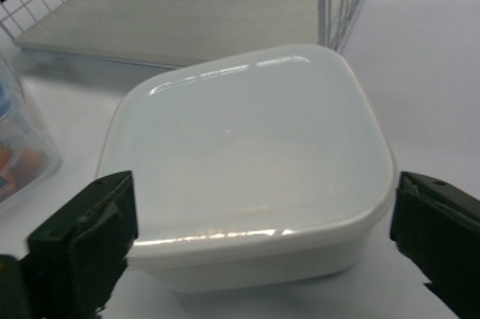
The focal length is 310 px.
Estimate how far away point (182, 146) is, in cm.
14.9
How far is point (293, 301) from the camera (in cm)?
15.4
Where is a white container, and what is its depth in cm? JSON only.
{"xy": [246, 139], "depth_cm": 14.3}
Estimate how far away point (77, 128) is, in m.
0.272
